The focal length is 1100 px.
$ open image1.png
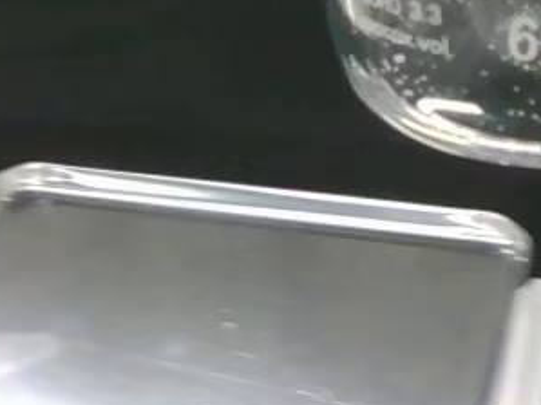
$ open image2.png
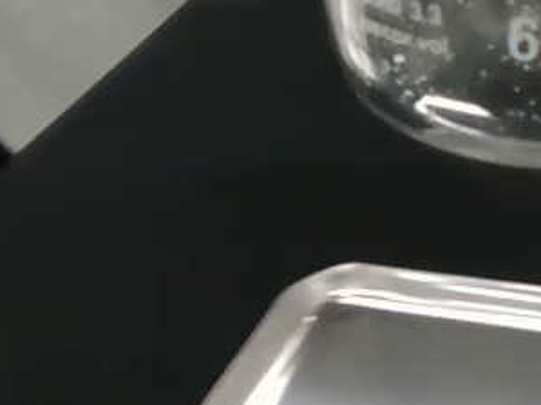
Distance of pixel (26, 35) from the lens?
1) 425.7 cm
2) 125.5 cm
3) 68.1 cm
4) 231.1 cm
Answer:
2
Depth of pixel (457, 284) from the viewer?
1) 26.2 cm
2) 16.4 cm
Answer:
1
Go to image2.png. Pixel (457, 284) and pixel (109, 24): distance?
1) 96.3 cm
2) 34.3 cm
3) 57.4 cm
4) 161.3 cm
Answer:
1
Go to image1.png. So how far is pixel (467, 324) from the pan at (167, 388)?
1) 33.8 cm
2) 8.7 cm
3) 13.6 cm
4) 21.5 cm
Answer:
2
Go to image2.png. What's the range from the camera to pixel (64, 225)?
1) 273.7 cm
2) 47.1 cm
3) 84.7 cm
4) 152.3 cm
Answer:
2
